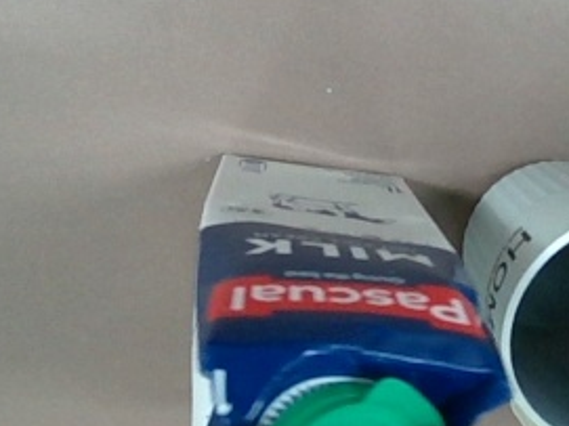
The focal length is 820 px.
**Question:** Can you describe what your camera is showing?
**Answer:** A blue and white Pascual milk carton with a green cap appears upside down on a plain brownish-grey surface, next to a white round container with dark lettering.

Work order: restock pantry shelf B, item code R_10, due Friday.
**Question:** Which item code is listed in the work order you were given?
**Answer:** The item code listed is R_10.

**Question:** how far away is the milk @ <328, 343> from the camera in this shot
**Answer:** 15.0 cm

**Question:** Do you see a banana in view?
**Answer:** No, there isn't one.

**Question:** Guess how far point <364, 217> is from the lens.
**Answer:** 24.4 cm

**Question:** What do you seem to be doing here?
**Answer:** I seem to be reaching toward a carton, perhaps to pick it up.

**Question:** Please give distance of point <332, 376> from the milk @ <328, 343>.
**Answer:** 0.6 cm

